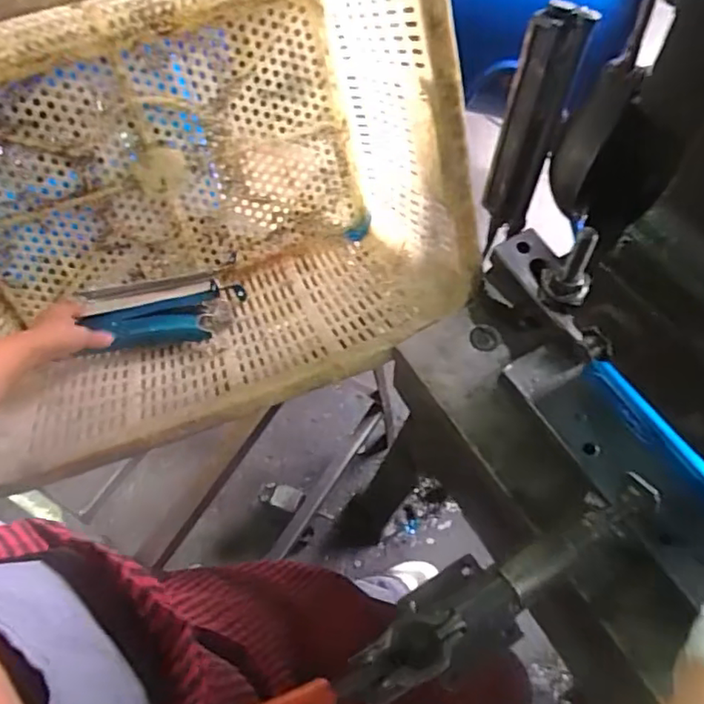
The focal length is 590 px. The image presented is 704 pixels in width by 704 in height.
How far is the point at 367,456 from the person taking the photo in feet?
4.274

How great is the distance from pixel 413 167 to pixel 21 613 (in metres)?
0.557

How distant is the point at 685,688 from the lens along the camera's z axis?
0.351 metres

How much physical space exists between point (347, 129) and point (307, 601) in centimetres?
59.9

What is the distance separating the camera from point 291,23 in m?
0.700

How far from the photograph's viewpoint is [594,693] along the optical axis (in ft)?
1.734

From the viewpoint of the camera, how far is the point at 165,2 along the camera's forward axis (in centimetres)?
63.3

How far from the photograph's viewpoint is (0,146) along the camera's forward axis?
686 mm

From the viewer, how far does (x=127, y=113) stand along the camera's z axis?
0.704 m

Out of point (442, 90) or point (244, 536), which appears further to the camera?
point (244, 536)

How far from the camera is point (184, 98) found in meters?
0.714

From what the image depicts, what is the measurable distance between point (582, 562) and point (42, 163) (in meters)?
0.715

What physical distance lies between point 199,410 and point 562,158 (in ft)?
1.562

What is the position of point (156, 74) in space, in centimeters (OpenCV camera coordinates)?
(-22.8, -32.4, 69.1)

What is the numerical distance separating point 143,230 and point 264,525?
2.285ft

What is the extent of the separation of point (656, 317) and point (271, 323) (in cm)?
51.0

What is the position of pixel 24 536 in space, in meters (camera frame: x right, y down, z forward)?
(-0.166, 0.094, 0.301)

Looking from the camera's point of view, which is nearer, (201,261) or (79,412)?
(79,412)

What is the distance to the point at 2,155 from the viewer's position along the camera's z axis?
0.689m

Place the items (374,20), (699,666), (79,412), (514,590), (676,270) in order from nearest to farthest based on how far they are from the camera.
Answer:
(676,270) → (699,666) → (514,590) → (374,20) → (79,412)

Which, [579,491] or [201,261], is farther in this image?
[201,261]

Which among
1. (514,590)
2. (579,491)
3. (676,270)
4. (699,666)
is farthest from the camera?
(579,491)

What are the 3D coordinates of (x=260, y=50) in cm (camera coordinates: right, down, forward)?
(-11.0, -36.2, 70.8)
